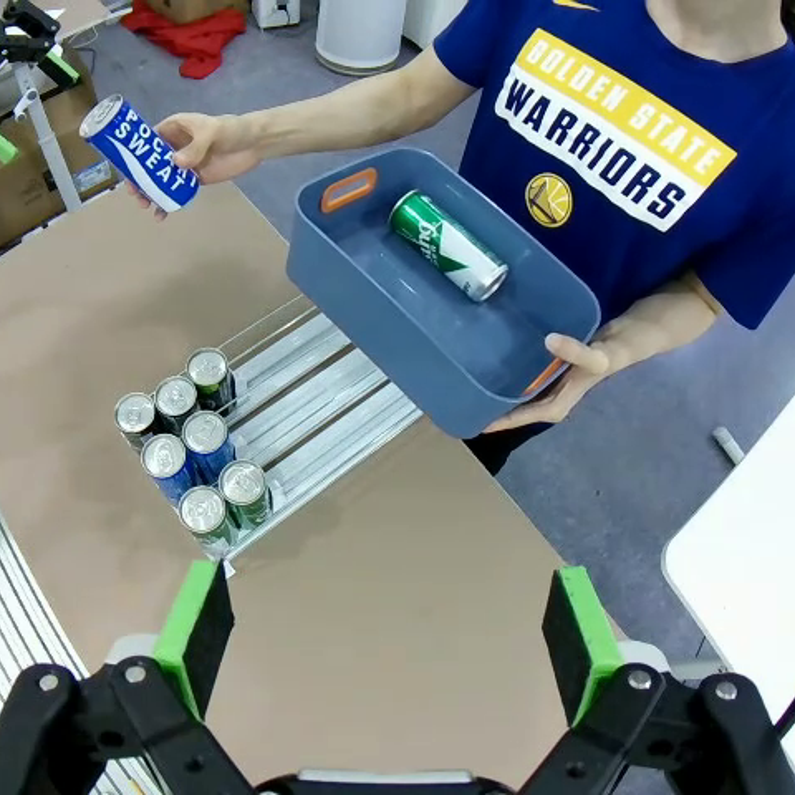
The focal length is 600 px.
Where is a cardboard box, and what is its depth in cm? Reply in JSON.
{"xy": [9, 199], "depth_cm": 200.4}
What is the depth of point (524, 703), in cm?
66.9
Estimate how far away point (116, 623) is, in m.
0.728
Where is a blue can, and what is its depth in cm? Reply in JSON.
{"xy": [164, 456], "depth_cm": 67.8}
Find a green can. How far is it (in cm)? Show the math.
Location: (421, 222)
Opposite edges: (432, 262), (463, 227)
Apparent size = sqrt((463 - 432)^2 + (262 - 227)^2) = 47 px
True size ≈ 5.0 cm
Depth = focal length * true size / apparent size = 600 * 5.0 / 47 = 63.8 cm
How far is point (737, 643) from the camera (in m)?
0.569
